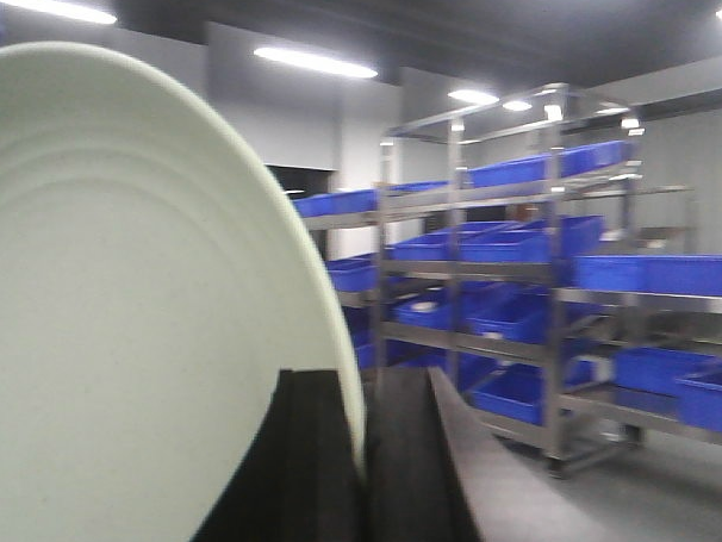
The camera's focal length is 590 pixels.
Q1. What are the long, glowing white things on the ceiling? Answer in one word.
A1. Lights

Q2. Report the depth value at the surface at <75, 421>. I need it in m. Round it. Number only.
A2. 0.17

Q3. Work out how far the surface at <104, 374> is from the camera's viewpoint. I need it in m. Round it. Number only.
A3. 0.17

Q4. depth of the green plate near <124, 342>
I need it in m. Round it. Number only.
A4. 0.17

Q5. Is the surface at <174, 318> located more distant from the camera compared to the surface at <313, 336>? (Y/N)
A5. Y.

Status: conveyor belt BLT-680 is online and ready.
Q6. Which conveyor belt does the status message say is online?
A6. BLT-680

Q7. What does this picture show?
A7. A large pale plate-like object is close to the camera on the left, with metal racks of blue bins behind it in a room lit by ceiling lights.

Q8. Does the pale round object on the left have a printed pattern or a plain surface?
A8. Its surface is plain, with only faint curved ridges near the rim.

